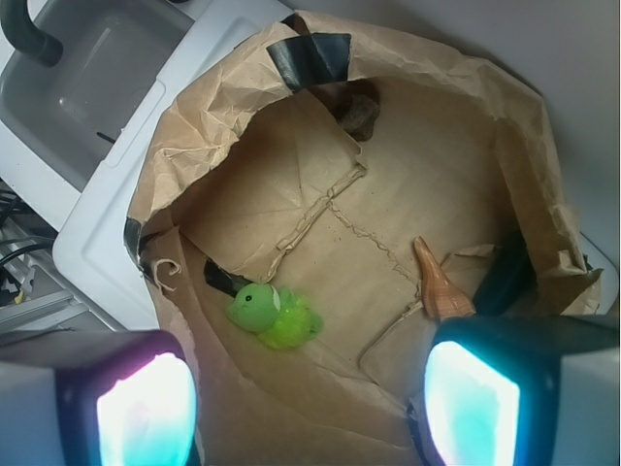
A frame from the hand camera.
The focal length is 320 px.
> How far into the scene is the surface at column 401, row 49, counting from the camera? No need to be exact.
Roughly 15 cm.
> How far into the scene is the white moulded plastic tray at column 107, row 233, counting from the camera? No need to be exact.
Roughly 27 cm.
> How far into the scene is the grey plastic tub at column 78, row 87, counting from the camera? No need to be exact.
Roughly 34 cm.
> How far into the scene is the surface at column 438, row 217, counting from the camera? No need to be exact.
Roughly 25 cm.
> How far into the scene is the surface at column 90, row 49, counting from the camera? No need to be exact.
Roughly 34 cm.
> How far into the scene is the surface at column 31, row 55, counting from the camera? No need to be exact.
Roughly 20 cm.
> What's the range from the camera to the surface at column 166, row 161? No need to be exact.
Roughly 14 cm.
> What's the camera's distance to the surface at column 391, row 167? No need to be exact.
Roughly 25 cm.
